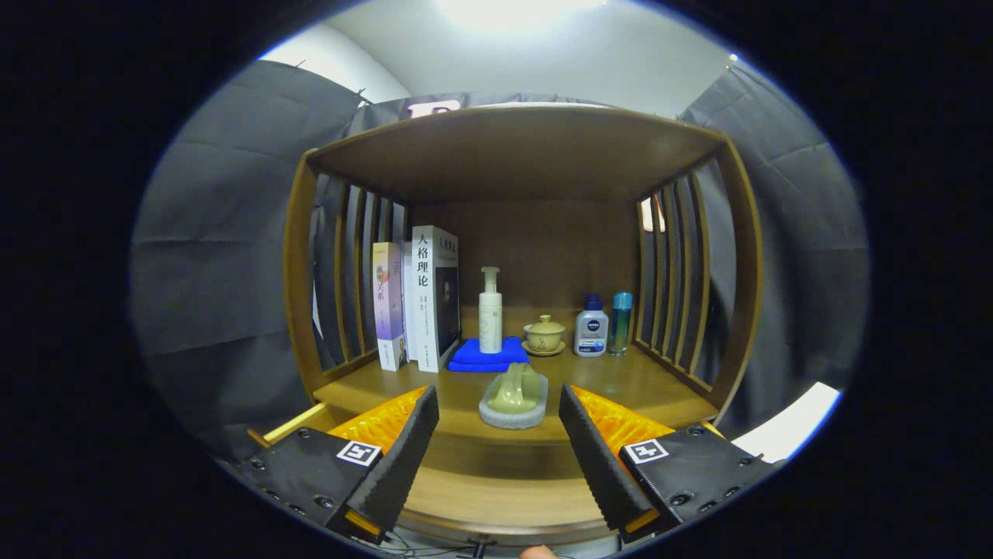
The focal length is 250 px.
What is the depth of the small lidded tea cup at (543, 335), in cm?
47.5
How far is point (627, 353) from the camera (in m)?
0.459
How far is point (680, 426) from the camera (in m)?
0.191
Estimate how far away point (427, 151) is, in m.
0.283
